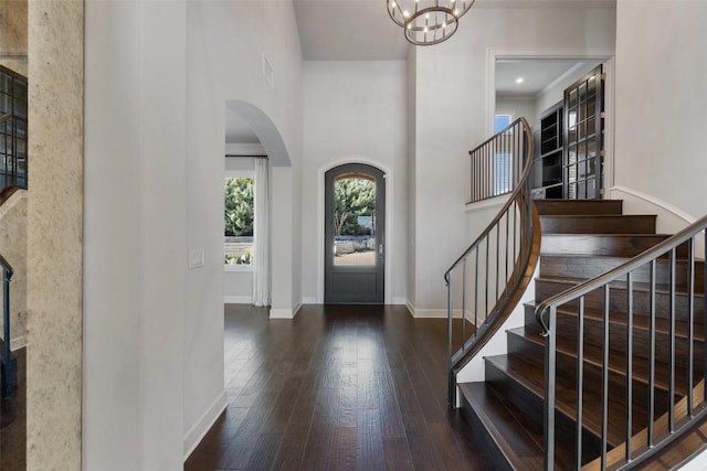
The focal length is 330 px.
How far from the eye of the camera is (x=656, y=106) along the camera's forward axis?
312 centimetres

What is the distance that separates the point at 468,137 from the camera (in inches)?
208

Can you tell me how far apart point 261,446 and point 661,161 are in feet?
13.4

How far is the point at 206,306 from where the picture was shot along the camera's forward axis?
2248mm

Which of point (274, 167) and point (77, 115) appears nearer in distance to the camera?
point (77, 115)

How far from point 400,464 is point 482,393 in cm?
85

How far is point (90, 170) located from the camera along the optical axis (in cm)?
132

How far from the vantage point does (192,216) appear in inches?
82.0

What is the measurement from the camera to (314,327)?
4664 mm

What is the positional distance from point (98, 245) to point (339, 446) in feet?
5.69

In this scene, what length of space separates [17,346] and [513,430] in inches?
93.8

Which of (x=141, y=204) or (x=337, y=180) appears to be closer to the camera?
(x=141, y=204)

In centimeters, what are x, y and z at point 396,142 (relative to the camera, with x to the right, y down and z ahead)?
(78, -170, 609)

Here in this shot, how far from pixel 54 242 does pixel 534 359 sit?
281 cm

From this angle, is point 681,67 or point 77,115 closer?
point 77,115

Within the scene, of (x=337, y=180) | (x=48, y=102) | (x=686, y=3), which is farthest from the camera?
(x=337, y=180)

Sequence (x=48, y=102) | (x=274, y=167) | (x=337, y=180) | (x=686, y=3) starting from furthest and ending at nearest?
(x=337, y=180), (x=274, y=167), (x=686, y=3), (x=48, y=102)

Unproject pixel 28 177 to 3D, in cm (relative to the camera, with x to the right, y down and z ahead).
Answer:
(-116, -21, 118)

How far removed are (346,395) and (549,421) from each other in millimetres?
1646

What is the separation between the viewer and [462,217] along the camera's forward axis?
5309 millimetres

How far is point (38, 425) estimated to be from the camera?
1179 mm

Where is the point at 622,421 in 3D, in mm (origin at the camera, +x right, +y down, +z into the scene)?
(1345, 934, 1661)

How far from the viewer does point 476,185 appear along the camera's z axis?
16.6 feet
